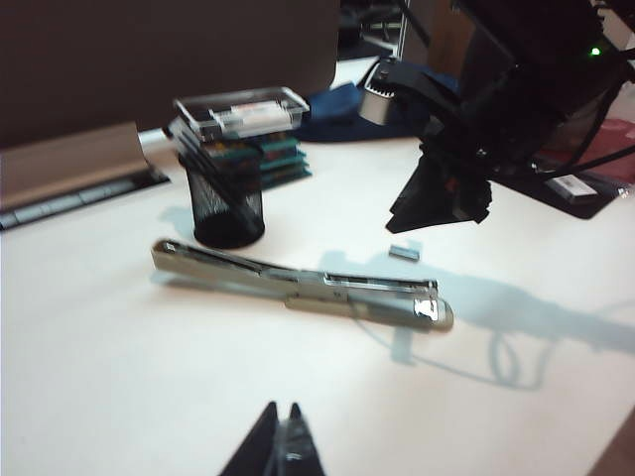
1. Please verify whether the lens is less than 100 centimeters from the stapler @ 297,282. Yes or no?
yes
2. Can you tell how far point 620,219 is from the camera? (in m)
About 0.597 meters from the camera.
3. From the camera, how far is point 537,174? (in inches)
26.8 inches from the camera.
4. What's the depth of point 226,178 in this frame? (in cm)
Estimated at 47.6 centimeters.
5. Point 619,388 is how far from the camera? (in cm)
Somewhere near 37.8 centimeters.
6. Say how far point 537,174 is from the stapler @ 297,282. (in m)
~0.449 meters
